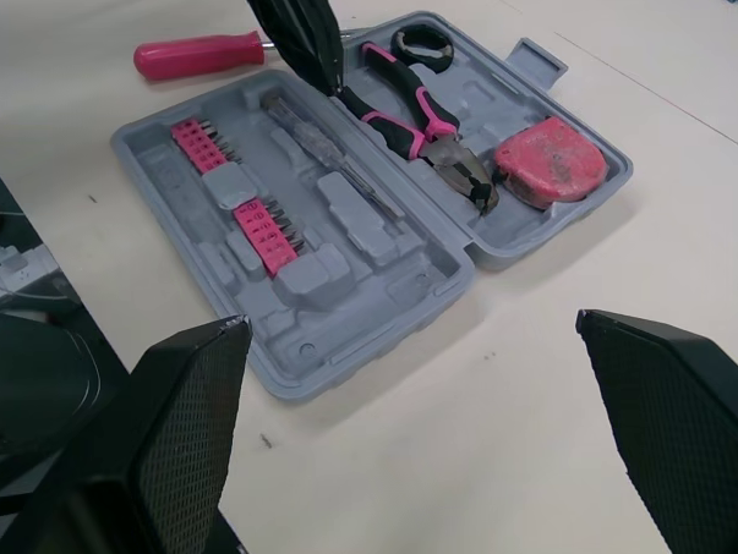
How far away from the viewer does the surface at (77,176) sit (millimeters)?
294 mm

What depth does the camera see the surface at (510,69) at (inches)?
13.2 in

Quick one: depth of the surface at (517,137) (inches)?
11.8 in

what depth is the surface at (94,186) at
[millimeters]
290 mm

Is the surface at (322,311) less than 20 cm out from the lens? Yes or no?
no

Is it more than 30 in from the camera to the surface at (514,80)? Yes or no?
no

